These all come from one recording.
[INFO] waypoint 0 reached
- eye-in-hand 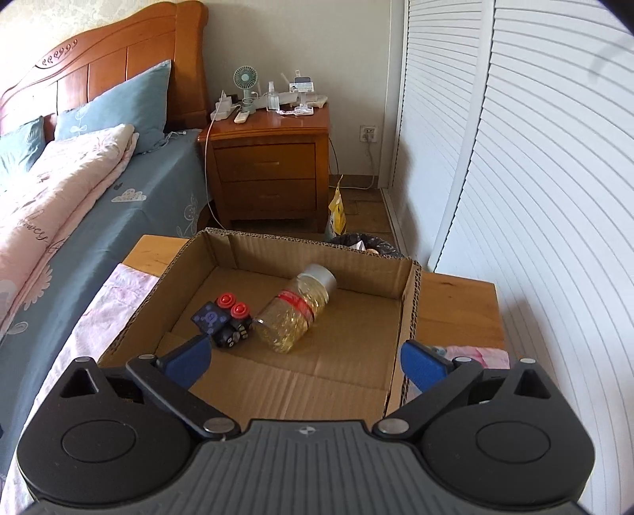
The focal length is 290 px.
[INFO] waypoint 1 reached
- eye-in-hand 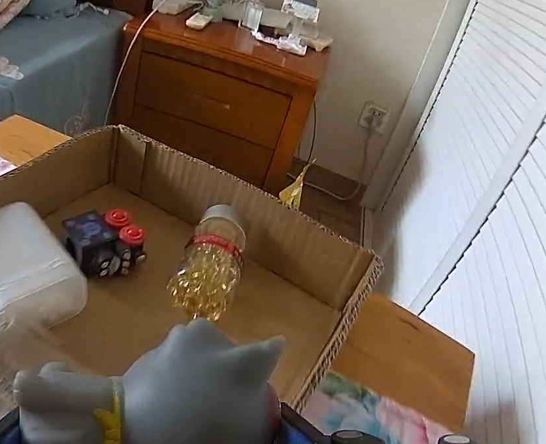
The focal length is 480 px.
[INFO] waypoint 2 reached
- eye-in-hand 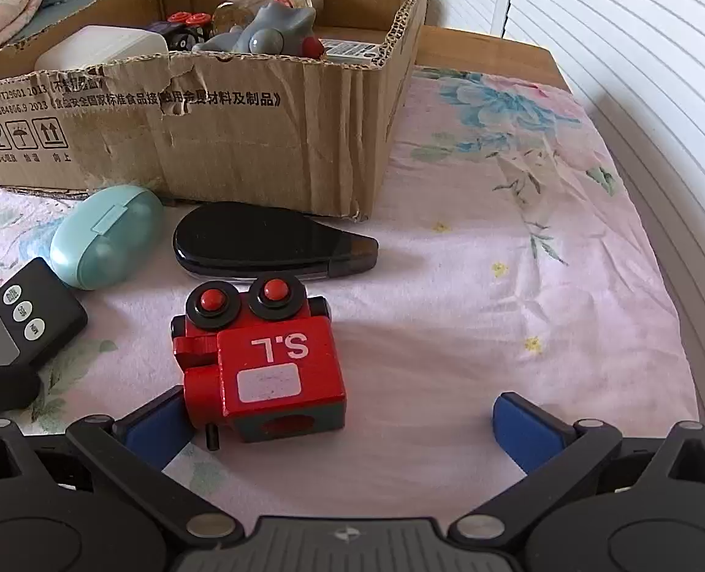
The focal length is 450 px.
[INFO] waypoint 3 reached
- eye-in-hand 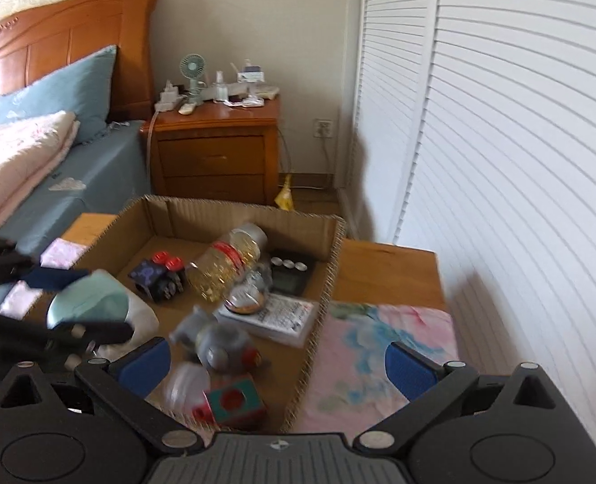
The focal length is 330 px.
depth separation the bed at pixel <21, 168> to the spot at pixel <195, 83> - 44 centimeters
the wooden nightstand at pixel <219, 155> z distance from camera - 110 centimeters
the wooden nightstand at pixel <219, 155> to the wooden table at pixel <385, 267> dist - 86 centimeters
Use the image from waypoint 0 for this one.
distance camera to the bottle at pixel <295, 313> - 27 centimeters
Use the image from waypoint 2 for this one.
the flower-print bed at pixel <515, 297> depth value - 18 centimeters
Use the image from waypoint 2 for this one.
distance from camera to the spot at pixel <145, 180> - 20 centimeters
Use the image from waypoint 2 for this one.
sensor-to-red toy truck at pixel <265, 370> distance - 13 centimeters
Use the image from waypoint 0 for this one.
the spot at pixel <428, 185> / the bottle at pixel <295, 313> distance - 81 centimeters
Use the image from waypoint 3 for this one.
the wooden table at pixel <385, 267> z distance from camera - 40 centimeters
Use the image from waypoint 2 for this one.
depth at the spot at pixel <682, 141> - 30 centimeters
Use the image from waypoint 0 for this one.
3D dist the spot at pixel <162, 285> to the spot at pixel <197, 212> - 82 centimeters
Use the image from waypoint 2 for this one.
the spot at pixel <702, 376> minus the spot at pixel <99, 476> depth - 22 centimeters
